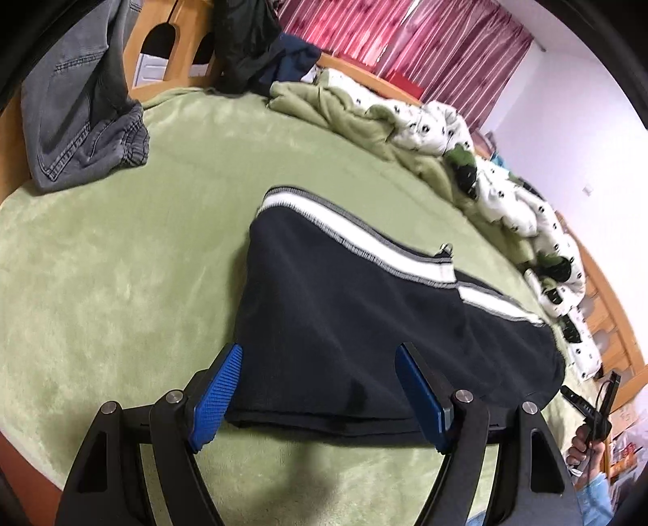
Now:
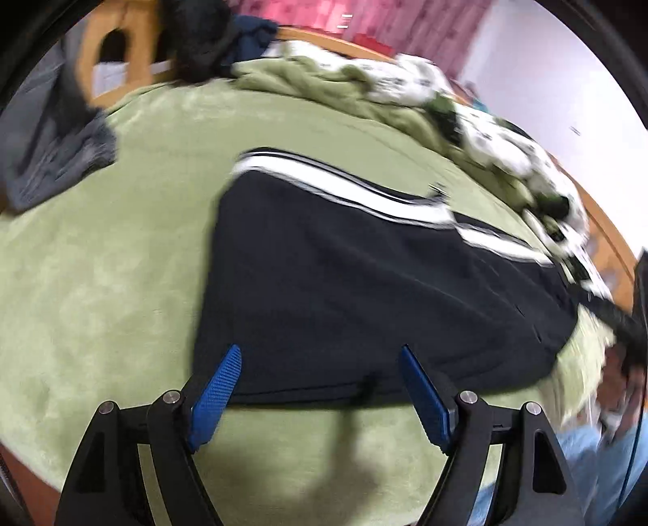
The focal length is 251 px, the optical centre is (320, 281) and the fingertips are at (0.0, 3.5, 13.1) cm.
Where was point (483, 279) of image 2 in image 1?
[475, 340]
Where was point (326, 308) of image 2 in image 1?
[332, 349]
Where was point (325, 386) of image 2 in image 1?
[322, 415]
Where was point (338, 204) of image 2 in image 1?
[354, 253]
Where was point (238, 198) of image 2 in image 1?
[265, 231]
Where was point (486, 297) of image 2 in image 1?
[475, 357]
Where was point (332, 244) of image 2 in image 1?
[345, 291]
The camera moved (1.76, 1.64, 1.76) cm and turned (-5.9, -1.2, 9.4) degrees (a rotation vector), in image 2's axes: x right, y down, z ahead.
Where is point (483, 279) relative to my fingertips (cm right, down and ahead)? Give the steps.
In image 1: (475, 340)
Lens distortion: too large to triangulate
Depth by eye ≈ 25.5 cm
Right of the camera ≈ 19.7 cm
Down from the camera ≈ -0.2 cm
Offset = (right, down, depth) - fingertips = (19.7, -0.2, 25.5) - (0.0, 3.5, 13.1) = (19.7, -3.7, 12.4) cm
Between the fingers? no
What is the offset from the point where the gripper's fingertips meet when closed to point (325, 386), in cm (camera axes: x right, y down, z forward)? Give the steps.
In image 1: (322, 415)
Lens distortion: too large to triangulate
Depth by eye ≈ 14.4 cm
Right of the camera ≈ 0.3 cm
Down from the camera ≈ 6.4 cm
Offset = (right, down, depth) - fingertips = (0.3, 6.4, 14.4) - (0.0, 3.5, 13.1) = (0.3, 2.9, 1.3) cm
Between the fingers? no
